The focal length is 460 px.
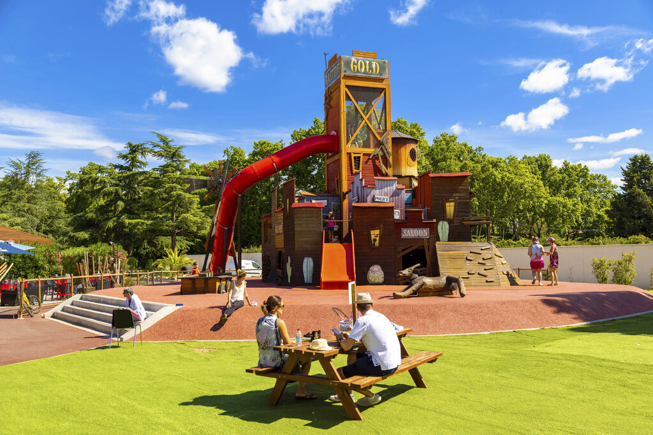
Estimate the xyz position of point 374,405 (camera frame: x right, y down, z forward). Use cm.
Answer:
(63, 248, 612)

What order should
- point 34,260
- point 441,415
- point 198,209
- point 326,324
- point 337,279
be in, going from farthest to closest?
point 198,209
point 34,260
point 337,279
point 326,324
point 441,415

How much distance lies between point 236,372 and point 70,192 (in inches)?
2337

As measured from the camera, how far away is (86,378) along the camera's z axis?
776 cm

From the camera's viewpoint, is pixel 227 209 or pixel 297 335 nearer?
pixel 297 335

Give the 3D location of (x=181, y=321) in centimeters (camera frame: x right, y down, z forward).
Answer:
(-384, 275, 1230)

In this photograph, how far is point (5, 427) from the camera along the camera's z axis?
5.39 meters

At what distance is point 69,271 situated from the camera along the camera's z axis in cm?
2716

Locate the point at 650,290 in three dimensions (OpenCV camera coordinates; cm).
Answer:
(1603, 359, 2297)

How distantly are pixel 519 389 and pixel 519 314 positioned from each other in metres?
6.23

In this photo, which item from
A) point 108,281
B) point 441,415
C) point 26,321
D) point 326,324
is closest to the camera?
point 441,415

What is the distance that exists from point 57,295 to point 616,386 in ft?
73.6

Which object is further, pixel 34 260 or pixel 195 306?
pixel 34 260

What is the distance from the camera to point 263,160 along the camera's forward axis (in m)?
24.1

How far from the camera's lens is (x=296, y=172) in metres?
46.2

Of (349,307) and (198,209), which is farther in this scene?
(198,209)

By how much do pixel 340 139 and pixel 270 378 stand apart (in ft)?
58.1

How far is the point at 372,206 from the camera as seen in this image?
799 inches

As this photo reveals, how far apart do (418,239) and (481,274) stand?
3017 mm

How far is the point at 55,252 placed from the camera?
2923 centimetres

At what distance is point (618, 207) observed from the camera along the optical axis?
1640 inches

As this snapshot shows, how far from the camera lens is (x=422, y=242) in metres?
20.5

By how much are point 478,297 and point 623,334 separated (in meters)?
3.98
